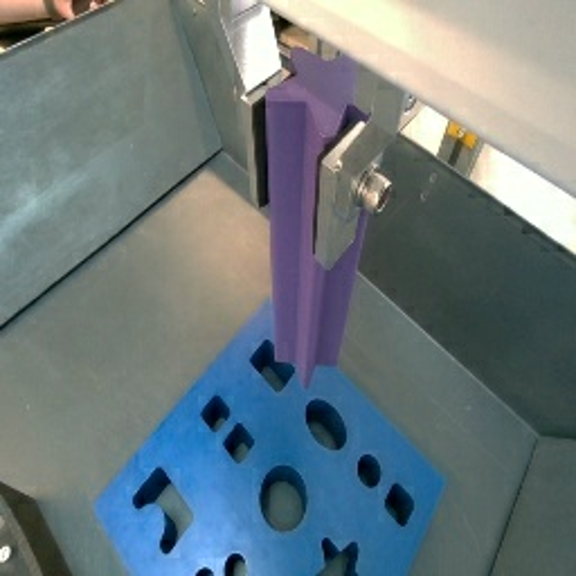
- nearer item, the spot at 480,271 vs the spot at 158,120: the spot at 480,271
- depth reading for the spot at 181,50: 0.52 m
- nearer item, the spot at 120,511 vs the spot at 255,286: the spot at 120,511
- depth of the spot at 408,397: 0.41 m
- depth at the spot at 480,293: 0.37 m
